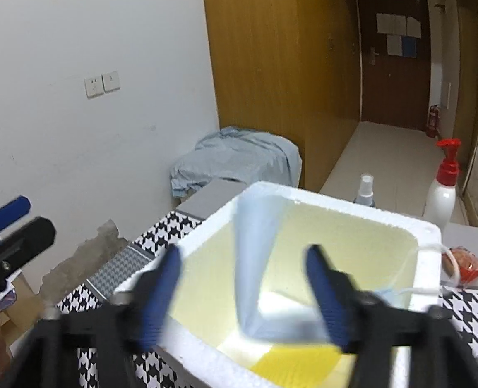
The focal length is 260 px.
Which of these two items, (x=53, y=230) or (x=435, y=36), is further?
(x=435, y=36)

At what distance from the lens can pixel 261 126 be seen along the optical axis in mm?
1480

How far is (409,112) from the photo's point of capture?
2.863m

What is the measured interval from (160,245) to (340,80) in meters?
2.144

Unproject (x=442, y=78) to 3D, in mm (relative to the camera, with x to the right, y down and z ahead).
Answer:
(2696, -1503, 2280)

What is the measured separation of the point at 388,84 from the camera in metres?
2.847

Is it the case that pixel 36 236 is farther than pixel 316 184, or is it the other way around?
pixel 316 184

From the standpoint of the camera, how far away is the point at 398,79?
2.715m

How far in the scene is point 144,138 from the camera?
1.172 metres

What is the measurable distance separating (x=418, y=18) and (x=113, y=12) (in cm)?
353.9

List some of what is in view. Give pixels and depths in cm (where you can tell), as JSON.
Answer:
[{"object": "small spray bottle", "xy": [364, 187], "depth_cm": 30.2}, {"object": "white pump bottle", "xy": [443, 191], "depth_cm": 22.0}, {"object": "red packet", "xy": [470, 266]}, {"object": "yellow foam net", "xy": [296, 361]}, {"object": "blue face mask", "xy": [255, 266]}, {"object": "blue-grey cloth", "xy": [238, 155], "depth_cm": 132.0}]

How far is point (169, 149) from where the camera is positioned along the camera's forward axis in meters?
1.324

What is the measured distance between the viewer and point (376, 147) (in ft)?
8.258

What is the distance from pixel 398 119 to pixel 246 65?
283.5cm

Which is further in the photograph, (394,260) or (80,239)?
(80,239)

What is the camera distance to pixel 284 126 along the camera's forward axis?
4.573 ft

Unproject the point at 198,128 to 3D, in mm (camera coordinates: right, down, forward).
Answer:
(-244, -391, 1475)

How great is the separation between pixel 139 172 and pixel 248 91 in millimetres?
770
